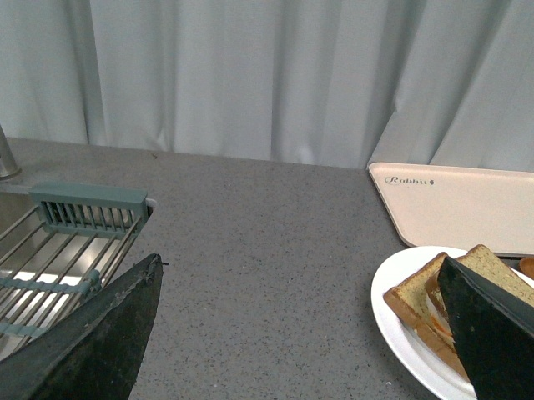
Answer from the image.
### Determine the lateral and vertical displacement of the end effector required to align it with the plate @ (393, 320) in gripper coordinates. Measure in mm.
125 millimeters to the right / 217 millimeters down

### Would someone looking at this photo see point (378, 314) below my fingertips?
yes

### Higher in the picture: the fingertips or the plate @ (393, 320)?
the fingertips

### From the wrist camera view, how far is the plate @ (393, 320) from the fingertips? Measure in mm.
approx. 300 millimeters

